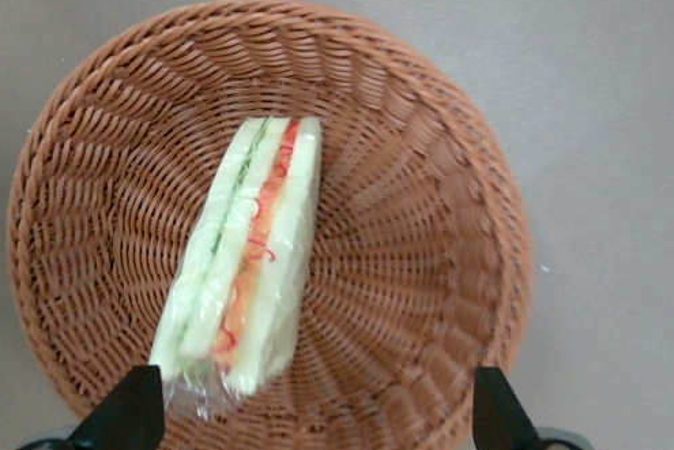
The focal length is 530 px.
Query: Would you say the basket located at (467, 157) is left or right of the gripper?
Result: That's right.
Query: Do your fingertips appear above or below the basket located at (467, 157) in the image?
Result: In the image, the fingertips are below the basket located at (467, 157).
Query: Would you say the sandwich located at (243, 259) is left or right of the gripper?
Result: That's left.
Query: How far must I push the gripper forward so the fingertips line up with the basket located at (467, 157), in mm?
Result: Approx. 113 mm.
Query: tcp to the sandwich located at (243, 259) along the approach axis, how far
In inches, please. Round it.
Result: Close to 3 in.
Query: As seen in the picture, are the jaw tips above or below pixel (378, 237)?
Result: In the picture, the jaw tips are below pixel (378, 237).
